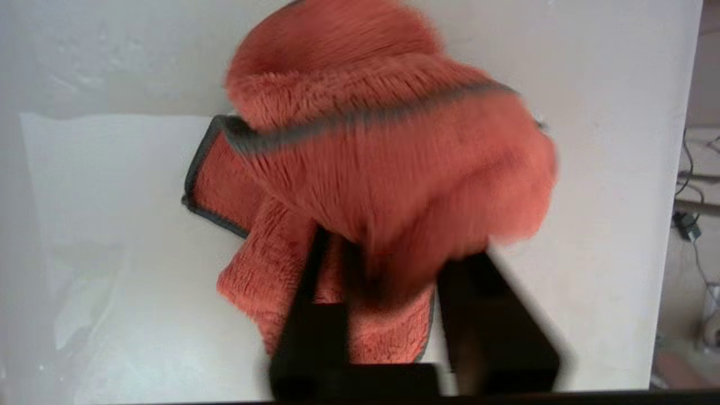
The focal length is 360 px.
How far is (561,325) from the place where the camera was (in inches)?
7.72

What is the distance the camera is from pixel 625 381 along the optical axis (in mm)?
210

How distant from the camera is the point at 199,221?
150 mm

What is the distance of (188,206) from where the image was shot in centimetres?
14.5

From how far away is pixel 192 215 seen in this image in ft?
0.489

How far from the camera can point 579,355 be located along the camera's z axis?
20.2 cm
